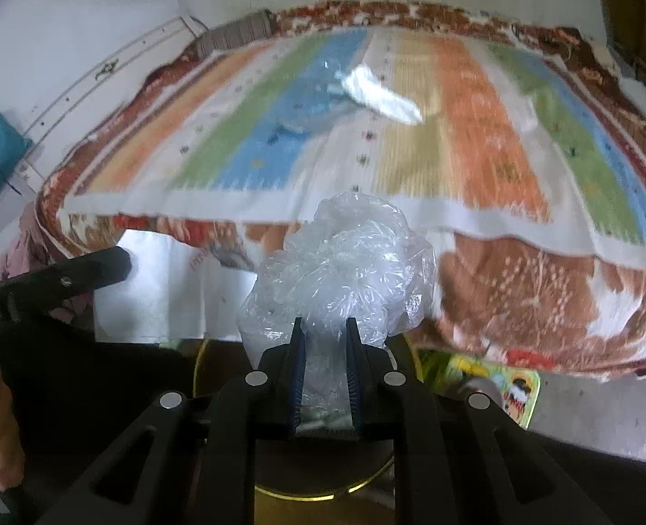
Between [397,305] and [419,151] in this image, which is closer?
[397,305]

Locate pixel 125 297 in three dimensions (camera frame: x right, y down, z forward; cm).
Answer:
(-10.5, 1.9, 12.1)

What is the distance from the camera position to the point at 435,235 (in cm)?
25.5

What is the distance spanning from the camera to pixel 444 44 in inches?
22.40

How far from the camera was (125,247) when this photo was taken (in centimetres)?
12.3

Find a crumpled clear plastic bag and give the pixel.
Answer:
[350, 262]

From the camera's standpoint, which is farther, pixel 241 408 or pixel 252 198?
pixel 252 198

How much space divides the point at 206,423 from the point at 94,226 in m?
0.582

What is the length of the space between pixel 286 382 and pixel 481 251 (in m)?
0.240

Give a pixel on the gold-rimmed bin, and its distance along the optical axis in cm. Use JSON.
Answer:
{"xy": [367, 483], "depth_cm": 19.6}

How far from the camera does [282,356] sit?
90mm

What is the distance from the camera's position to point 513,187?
0.269 metres

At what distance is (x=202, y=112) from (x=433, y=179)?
0.522 meters

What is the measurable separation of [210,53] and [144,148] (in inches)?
29.63

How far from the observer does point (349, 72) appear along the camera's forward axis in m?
0.497

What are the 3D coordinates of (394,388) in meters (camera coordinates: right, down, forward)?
(0.020, 0.036, 0.072)

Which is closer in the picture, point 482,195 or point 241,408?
point 241,408

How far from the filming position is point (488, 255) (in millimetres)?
241

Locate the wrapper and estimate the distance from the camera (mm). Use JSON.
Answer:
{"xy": [381, 95], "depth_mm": 377}

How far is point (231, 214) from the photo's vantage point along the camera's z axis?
0.321 metres
